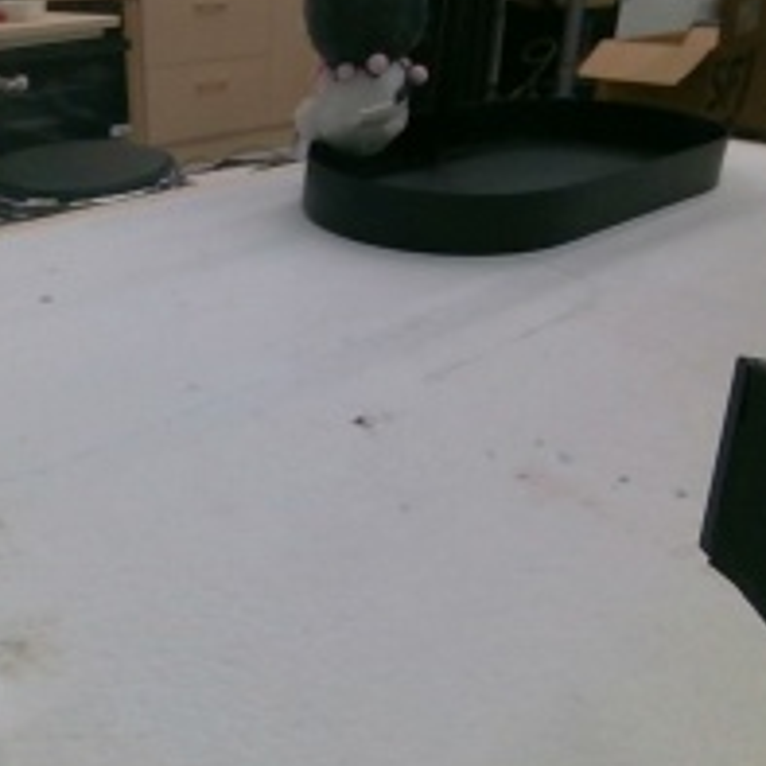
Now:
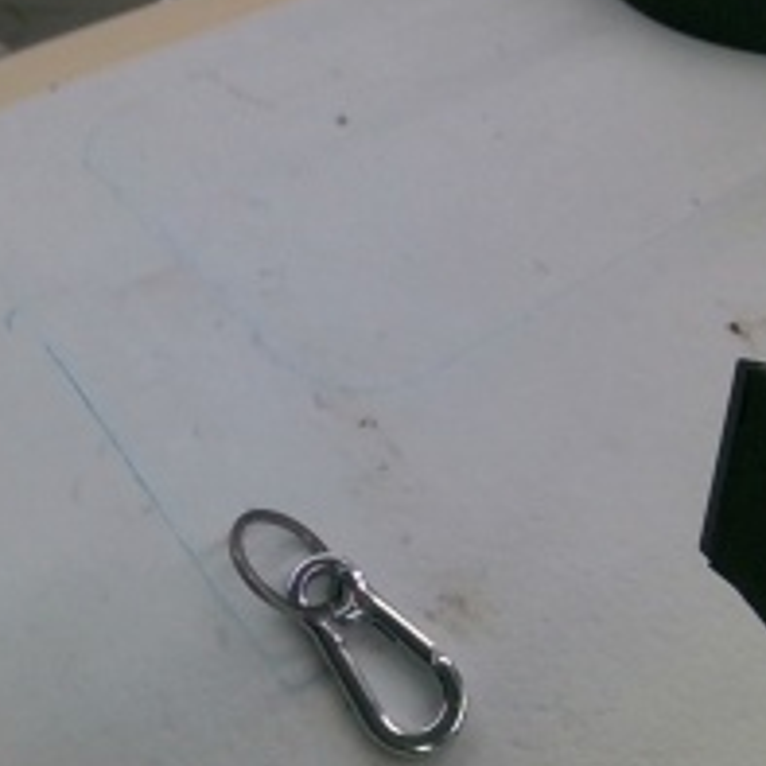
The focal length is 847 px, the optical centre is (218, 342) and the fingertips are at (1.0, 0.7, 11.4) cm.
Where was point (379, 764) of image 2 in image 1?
out of view
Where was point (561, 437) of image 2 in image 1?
[172, 507]
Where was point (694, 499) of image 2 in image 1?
[291, 547]
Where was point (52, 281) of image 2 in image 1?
out of view
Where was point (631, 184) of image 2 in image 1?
[292, 332]
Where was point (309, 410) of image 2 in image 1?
out of view
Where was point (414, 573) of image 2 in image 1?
out of view
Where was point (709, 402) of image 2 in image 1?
[320, 476]
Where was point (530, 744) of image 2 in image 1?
out of view
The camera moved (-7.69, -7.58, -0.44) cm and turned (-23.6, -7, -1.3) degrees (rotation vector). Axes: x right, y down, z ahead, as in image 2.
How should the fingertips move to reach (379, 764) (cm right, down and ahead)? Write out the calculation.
Same point in image 1: out of view, so can't triangulate
Estimated depth ≈ 17.7 cm
Right of the camera = (x - centre x) * depth / focal length = (379 - 218) * 17.7 / 847 = 3.4 cm
Down from the camera = (y - centre y) * depth / focal length = (764 - 342) * 17.7 / 847 = 8.8 cm
From the fingertips = (right, down, depth) - fingertips = (3.4, 8.8, 17.7) - (1.0, 0.7, 11.4) = (2.4, 8.1, 6.3) cm
Is that point where the fingertips would close? no
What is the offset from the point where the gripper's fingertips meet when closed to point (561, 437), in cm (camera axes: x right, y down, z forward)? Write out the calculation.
Same point in image 1: (172, 507)
Lens distortion: small
Corrected for the turn = (172, 507) rotated by (23.6, 7, 1.3) degrees = (277, 153)
Shift in x = 277 - 561 = -284 px
Pixels from centre = 277 - 218 = 59 px
Depth = (focal length * move right - pixels from centre * move ahead) / shift = (847 * (-7.69) - 59 * (-0.44)) / (-284) = (-6513.43 - (-25.96)) / (-284) = -6487.47 / (-284) = 22.8 cm
Right of the camera = (x - centre x) * depth / focal length = (561 - 218) * 22.8 / 847 = 9.2 cm
Down from the camera = (y - centre y) * depth / focal length = (437 - 342) * 22.8 / 847 = 2.6 cm
From the fingertips = (right, down, depth) - fingertips = (9.2, 2.6, 22.8) - (1.0, 0.7, 11.4) = (8.2, 1.9, 11.4) cm
Is that point where the fingertips would close? no
